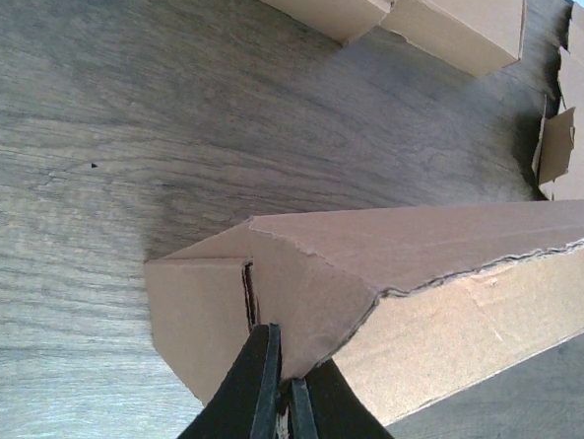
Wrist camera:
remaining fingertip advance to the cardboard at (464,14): 35 cm
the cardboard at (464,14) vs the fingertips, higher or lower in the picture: higher
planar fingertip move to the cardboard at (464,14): right: 18 cm / up: 8 cm
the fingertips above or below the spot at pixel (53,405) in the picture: above
